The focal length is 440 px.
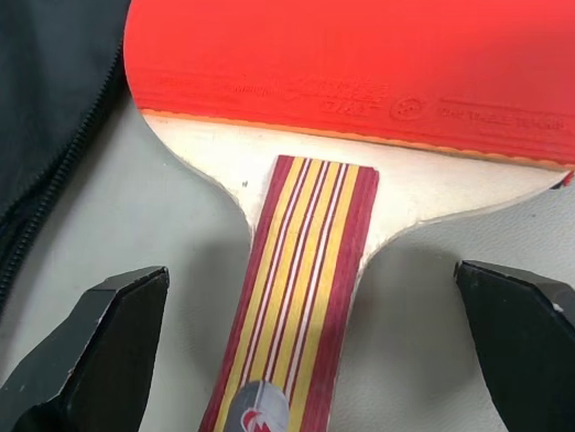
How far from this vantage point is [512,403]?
8.2cm

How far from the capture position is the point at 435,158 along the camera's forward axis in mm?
107

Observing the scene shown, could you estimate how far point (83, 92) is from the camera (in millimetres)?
142

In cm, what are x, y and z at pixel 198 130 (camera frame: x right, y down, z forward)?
(-2.5, -2.4, 12.3)

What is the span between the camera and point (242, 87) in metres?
0.12

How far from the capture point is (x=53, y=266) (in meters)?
0.12

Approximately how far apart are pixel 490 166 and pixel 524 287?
3.4 centimetres

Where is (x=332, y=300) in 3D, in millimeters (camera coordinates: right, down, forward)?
(9, 18, 90)

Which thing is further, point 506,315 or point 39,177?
point 39,177

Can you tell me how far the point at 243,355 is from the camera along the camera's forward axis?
0.281 feet

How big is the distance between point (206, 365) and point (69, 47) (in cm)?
12.0

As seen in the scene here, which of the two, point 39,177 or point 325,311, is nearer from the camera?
point 325,311

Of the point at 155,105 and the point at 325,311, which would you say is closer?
the point at 325,311

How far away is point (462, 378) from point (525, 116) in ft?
0.20

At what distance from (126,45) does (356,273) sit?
94 mm

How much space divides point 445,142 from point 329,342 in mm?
55

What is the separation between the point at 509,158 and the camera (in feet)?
0.34

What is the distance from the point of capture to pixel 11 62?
0.15m

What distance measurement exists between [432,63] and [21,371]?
0.11m

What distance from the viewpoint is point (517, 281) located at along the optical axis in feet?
0.27

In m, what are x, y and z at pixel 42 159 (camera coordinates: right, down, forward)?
(-0.079, -0.018, 0.135)
